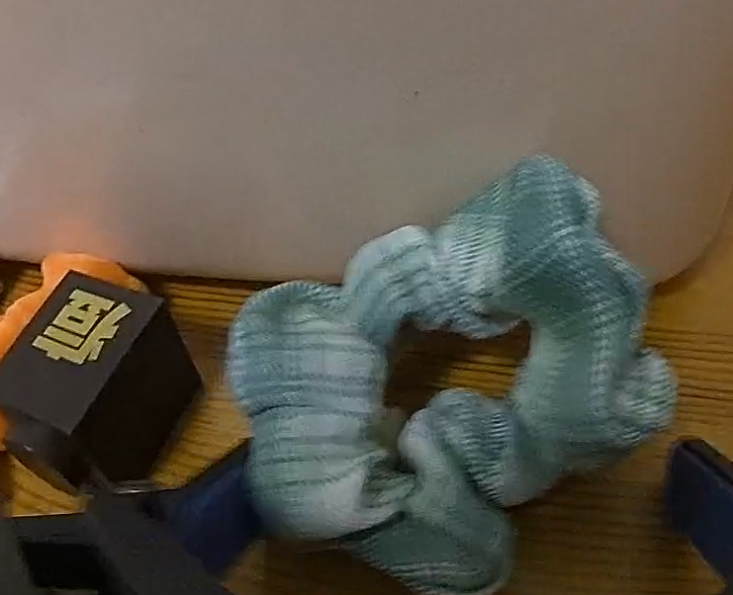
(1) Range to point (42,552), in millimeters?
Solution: around 84 millimeters
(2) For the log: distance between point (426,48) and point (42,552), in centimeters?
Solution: around 10.8 centimeters
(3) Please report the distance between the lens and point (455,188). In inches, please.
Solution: around 6.5 inches
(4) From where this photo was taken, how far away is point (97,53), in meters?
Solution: around 0.144 meters
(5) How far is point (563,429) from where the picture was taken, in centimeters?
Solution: around 13.1 centimeters
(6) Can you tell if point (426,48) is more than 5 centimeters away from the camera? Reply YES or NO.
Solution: YES
